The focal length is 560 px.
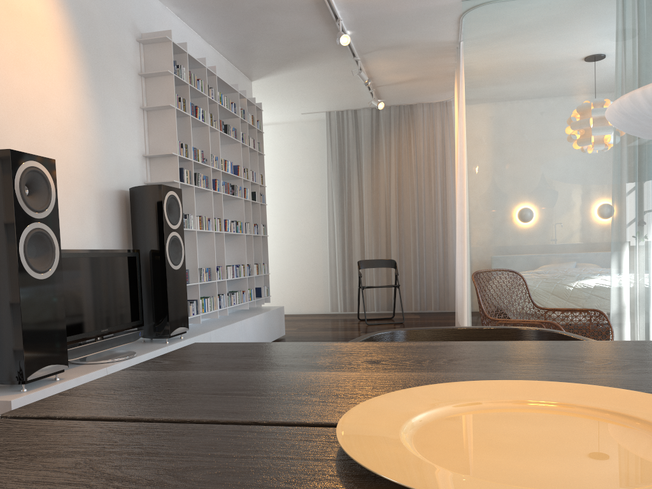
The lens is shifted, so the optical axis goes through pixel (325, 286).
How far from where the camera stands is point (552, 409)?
1.96ft

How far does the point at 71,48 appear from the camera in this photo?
3184 millimetres

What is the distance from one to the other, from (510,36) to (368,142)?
3338 mm

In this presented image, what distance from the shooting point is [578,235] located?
14.2 ft

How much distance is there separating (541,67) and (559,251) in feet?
4.63

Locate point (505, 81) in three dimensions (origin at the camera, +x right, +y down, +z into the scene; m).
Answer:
(1.39, -1.59, 4.36)

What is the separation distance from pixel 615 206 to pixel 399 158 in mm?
3589

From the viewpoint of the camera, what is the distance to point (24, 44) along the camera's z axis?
2.82 metres

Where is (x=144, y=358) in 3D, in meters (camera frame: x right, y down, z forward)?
(-1.03, 0.40, 3.19)

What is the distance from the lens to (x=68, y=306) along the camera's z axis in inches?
111

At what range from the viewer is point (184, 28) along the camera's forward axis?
4609 millimetres

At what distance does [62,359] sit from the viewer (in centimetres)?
256

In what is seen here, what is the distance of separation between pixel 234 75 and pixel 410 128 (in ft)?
8.74

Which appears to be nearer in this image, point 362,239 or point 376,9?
point 376,9

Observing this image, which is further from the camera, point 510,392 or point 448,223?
point 448,223

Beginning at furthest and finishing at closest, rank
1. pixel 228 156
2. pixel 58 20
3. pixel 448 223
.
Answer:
pixel 448 223, pixel 228 156, pixel 58 20

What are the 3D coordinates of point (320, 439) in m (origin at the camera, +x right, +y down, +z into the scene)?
(-0.01, 0.14, 0.53)

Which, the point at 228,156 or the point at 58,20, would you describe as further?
the point at 228,156

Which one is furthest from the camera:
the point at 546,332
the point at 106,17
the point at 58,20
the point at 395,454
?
the point at 106,17

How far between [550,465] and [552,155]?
433 cm

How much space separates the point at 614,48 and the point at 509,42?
2.48 ft

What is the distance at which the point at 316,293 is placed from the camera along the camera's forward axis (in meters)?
8.16

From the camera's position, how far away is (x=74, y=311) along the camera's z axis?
2857mm
